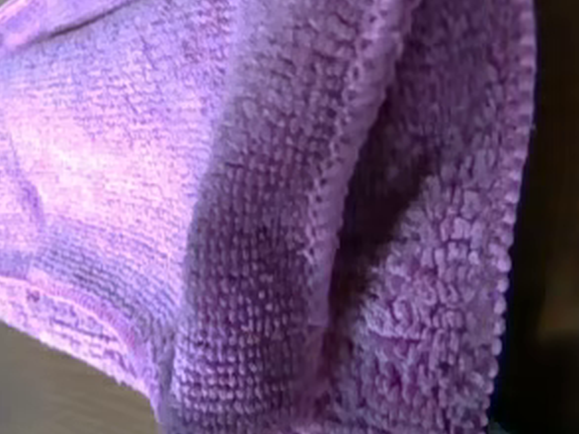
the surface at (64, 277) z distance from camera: 0.174 m
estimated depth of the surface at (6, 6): 0.219 m
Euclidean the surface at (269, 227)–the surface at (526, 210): 0.037 m
